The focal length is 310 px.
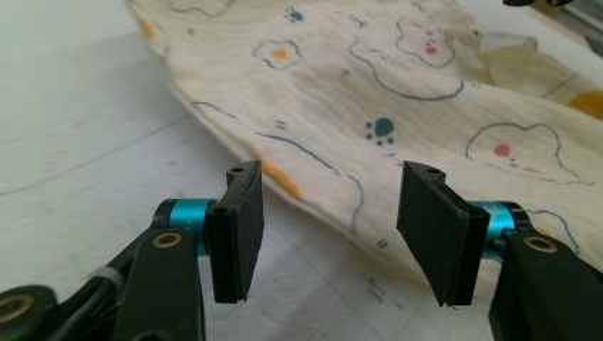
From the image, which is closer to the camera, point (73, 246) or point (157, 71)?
point (73, 246)

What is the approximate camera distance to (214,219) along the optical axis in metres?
0.07

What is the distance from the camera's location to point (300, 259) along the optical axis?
119 mm

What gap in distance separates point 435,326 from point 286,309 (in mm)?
58

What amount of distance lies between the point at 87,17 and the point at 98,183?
110 mm

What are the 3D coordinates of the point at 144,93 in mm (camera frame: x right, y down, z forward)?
(-75, -37, 147)

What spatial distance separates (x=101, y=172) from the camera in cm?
12.0

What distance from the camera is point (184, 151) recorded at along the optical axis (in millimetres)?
134

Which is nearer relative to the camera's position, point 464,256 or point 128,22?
point 464,256

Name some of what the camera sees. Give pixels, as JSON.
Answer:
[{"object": "cloth", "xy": [397, 91]}]

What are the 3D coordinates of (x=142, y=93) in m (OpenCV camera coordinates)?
(-0.076, -0.037, 0.147)

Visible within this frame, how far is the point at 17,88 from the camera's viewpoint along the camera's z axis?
0.13m

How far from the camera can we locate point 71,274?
0.10 meters

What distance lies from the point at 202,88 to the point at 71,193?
0.07m

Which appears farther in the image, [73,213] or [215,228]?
[73,213]

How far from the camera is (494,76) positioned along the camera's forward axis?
229 mm

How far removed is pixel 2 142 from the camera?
11.7 cm

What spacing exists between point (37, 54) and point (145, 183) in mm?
91
